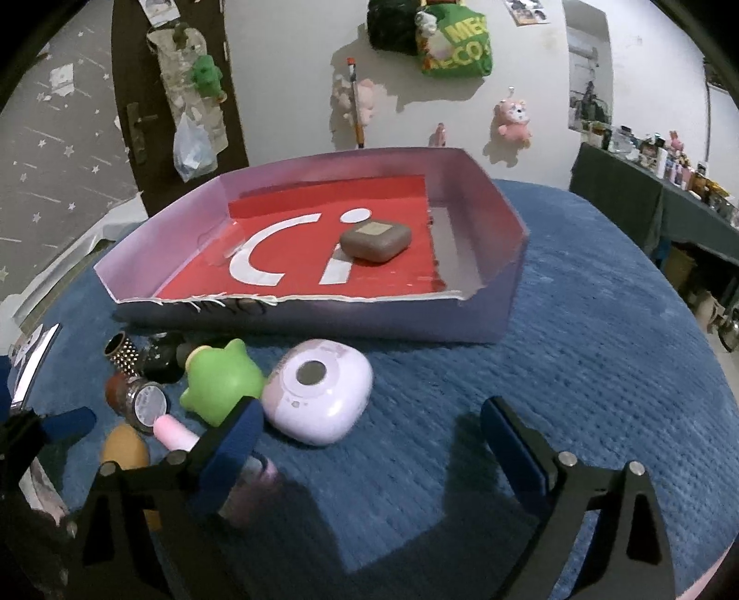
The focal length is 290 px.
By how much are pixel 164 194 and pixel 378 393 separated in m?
1.16

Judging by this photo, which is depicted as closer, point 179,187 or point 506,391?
point 506,391

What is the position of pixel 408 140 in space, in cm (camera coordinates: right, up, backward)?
(18.5, 89.0, -118.2)

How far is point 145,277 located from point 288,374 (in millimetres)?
225

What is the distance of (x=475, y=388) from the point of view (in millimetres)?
130

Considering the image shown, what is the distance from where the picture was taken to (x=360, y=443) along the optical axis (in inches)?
4.60

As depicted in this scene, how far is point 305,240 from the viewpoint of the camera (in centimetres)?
26.2

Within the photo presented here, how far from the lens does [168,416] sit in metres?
0.12

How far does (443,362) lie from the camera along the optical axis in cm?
14.4

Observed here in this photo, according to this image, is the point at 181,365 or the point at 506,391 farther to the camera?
the point at 181,365

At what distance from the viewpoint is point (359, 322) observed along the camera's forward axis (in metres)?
0.14

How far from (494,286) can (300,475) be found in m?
0.12

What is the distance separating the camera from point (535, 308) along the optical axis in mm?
165

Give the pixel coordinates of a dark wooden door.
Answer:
[138,93]

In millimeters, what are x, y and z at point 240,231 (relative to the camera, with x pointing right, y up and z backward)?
(-133, 91, -259)

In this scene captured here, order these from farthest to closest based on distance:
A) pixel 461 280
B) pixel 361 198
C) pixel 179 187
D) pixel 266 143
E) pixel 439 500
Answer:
1. pixel 266 143
2. pixel 179 187
3. pixel 361 198
4. pixel 461 280
5. pixel 439 500

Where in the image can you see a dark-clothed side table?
[647, 203]

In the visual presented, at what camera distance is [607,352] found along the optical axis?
0.425ft

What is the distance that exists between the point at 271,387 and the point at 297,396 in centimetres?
1.5
